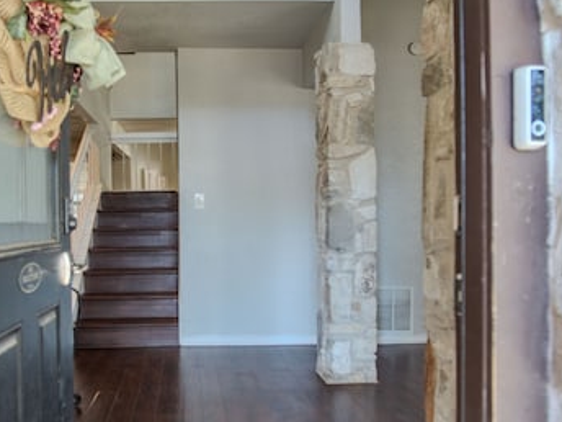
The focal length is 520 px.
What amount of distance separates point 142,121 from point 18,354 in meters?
5.39

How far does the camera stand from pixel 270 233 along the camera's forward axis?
14.7 ft

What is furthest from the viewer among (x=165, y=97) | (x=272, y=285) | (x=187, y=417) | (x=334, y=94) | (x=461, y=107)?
(x=165, y=97)

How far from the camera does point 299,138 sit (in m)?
4.52

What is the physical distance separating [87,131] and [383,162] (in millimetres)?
2715

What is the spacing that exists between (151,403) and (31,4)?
2.34 metres

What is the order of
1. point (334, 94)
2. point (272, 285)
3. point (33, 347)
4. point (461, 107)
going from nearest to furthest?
1. point (461, 107)
2. point (33, 347)
3. point (334, 94)
4. point (272, 285)

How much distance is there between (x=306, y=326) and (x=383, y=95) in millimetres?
2023

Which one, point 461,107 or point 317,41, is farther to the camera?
point 317,41

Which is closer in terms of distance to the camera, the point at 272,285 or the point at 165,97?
the point at 272,285

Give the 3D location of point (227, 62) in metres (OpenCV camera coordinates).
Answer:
(-0.47, -1.26, 4.47)

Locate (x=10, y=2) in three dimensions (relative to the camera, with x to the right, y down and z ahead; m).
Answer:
(-0.61, -0.47, 1.11)

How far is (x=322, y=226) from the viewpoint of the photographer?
3526 millimetres

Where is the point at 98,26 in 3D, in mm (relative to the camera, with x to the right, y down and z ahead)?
(-522, -524, 1437)

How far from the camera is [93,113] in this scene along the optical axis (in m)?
4.76

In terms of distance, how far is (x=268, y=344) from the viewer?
14.4 feet

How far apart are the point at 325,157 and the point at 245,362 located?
1.63 metres

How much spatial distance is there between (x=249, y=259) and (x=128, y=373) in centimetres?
146

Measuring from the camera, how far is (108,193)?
17.8ft

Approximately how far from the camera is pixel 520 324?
0.83 meters

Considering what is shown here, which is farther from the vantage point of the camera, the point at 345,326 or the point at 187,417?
the point at 345,326

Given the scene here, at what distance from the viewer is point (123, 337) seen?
4165 millimetres

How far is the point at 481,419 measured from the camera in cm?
84
